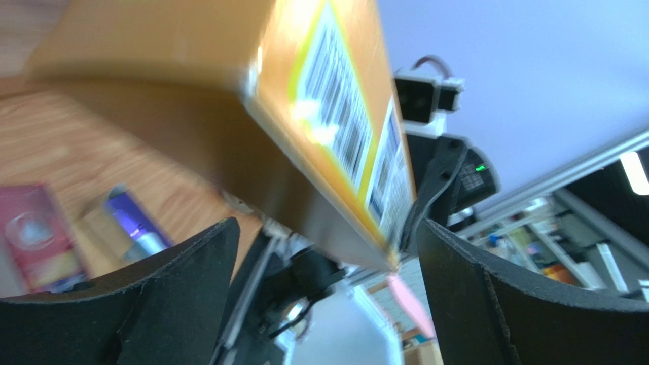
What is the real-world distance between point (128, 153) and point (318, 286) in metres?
0.358

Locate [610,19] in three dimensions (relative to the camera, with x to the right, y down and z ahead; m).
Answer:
(0.559, -0.331, 0.648)

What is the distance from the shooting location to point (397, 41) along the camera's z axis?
70.2 cm

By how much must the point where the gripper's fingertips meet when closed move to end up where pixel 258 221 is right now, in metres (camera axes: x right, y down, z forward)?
(-0.151, 0.058, 0.557)

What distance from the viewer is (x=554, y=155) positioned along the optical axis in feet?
2.512

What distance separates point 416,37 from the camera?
2.280 ft

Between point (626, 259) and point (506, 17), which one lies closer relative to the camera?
point (506, 17)

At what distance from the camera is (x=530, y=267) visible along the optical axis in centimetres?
413.5

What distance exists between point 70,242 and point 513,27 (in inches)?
32.17

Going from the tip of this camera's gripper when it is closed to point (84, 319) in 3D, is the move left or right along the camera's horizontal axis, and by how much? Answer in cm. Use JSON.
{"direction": "left", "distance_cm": 4.0}

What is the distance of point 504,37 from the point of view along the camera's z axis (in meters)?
0.677

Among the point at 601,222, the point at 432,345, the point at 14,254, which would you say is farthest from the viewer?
the point at 601,222

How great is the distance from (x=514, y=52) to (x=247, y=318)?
0.734 m

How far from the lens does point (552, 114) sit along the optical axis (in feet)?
2.394

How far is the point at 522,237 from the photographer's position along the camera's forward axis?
4416 millimetres

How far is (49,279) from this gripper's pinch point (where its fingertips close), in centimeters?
29.1

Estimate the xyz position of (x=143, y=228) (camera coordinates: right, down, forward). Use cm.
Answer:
(-22.1, 5.1, 38.8)

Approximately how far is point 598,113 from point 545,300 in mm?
876

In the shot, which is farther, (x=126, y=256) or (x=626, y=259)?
(x=626, y=259)

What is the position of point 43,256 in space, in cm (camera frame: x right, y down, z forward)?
(-25.8, 6.4, 29.4)

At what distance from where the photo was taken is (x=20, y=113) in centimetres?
38.3

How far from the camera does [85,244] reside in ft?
1.220

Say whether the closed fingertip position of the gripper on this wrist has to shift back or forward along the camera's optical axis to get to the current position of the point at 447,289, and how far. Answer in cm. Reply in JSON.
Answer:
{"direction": "back", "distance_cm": 3.8}

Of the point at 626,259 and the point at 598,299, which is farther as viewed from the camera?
the point at 626,259

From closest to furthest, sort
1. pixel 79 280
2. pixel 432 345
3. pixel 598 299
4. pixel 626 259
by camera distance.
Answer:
1. pixel 598 299
2. pixel 79 280
3. pixel 432 345
4. pixel 626 259

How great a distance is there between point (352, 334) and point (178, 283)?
794 mm

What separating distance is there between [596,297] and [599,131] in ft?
2.887
